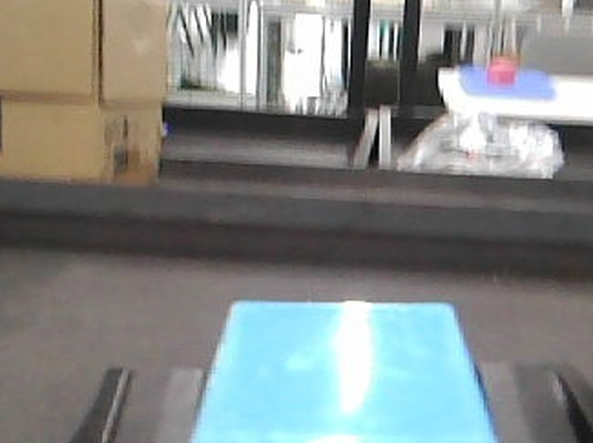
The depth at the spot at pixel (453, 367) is 105mm.
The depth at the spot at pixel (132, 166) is 1076mm.
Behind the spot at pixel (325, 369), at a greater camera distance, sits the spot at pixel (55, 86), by 856mm.
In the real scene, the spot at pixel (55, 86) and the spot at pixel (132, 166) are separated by 151mm, point to point.
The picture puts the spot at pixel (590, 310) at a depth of 865mm.
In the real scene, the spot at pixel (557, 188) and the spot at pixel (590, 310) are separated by 302mm, point to point.
